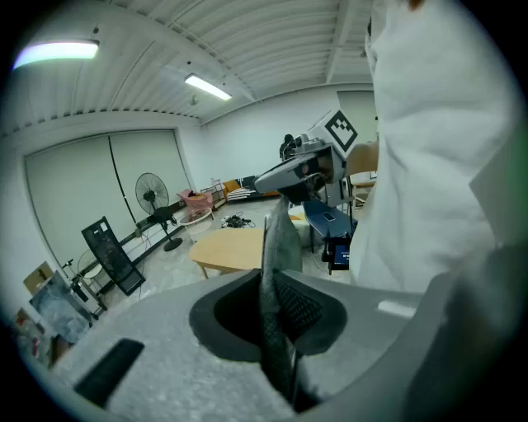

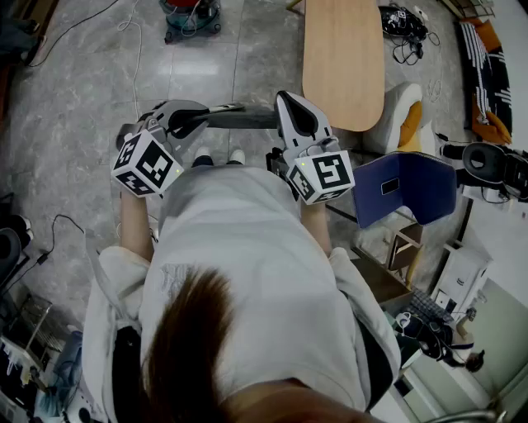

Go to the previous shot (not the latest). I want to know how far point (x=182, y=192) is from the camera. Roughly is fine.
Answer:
approx. 2.9 m
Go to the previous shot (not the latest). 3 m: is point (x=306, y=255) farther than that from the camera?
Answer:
nope
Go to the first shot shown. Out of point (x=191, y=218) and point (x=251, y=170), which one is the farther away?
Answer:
point (x=251, y=170)
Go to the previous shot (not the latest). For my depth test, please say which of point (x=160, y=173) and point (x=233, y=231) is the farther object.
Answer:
point (x=160, y=173)
